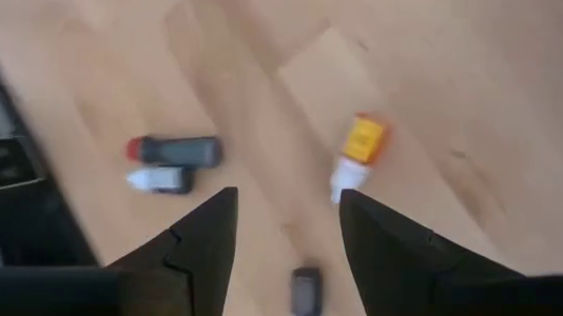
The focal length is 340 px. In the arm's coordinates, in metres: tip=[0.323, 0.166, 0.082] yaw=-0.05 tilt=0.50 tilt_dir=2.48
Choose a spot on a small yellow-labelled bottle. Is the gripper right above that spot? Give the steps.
Small yellow-labelled bottle: at (365, 141)
Spot straight below the gripper: (341, 168)
Gap right in the image ≈ 0.011 m
Gap up in the image ≈ 0.015 m
Image right, in the arm's axes = (cos(yaw), sin(yaw)) = (cos(-0.05), sin(-0.05)) = (0.999, -0.050)
Image up, in the arm's axes = (-sin(yaw), cos(yaw)) = (0.050, 0.999)
Move = gap right × image right + gap up × image up = 0.011 × (0.999, -0.050) + 0.015 × (0.050, 0.999) = (0.012, 0.014) m
Target = tip + move = (0.323, 0.166) + (0.012, 0.014) = (0.335, 0.180) m
Distance to move = √(0.012² + 0.014²) = 0.018 m
Lined up (within 0.02 m)? 0.018 < 0.02, so yes
